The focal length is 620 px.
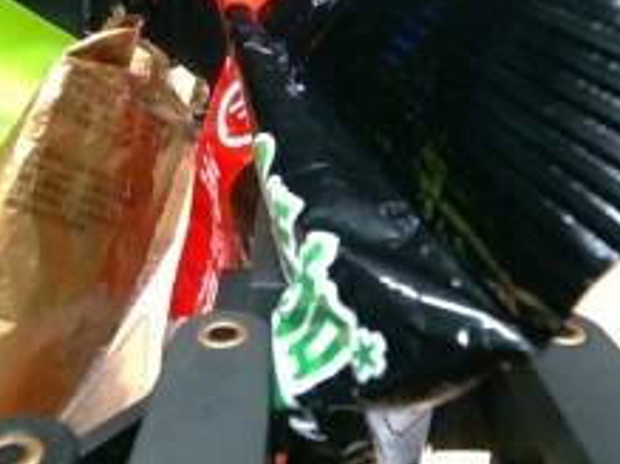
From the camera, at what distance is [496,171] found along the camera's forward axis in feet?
0.205

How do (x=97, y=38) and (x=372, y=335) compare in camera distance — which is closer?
(x=372, y=335)

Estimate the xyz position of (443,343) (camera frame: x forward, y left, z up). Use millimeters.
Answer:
(61, -13, -11)

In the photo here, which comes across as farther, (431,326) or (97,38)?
(97,38)

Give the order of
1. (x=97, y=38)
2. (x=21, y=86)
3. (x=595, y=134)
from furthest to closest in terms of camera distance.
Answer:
(x=21, y=86)
(x=97, y=38)
(x=595, y=134)

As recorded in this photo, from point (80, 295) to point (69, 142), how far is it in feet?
0.148

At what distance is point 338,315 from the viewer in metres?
0.068

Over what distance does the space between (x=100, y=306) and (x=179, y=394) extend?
12.6 cm

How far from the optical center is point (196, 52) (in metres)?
1.993

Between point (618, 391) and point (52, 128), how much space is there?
13.2cm

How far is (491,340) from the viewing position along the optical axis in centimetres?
5.9

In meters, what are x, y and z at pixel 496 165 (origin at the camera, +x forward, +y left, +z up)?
(0.063, -0.019, 0.007)

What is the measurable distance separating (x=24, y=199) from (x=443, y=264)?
0.392 ft

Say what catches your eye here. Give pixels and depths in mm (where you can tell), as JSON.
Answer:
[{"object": "gold bag", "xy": [41, 264], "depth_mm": 157}, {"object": "red bag", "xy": [225, 179]}]

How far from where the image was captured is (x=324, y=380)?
0.222ft

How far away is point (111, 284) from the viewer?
18.2 centimetres

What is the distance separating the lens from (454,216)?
66 mm

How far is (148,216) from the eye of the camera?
0.185 metres
